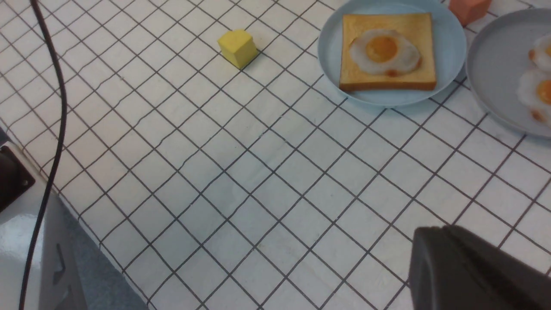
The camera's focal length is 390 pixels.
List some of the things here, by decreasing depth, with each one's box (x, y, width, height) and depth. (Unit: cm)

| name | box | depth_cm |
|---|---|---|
| yellow cube | [217, 30, 40, 39] | 53.5 |
| light blue plate | [318, 0, 149, 107] | 52.1 |
| toast slice | [339, 13, 97, 78] | 51.0 |
| fried egg | [349, 29, 72, 47] | 50.5 |
| gray plate | [466, 9, 85, 129] | 50.3 |

